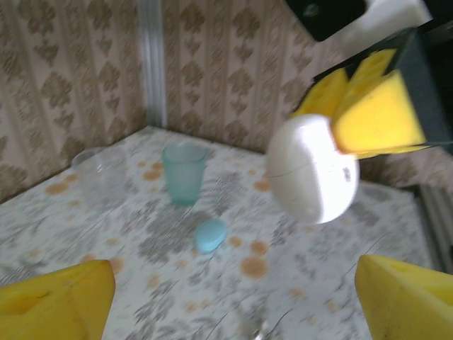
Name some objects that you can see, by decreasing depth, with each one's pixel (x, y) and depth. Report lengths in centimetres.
- teal plastic cup: [184, 163], 45.4 cm
- clear plastic cup: [101, 171], 44.4 cm
- light blue egg: [208, 236], 41.8 cm

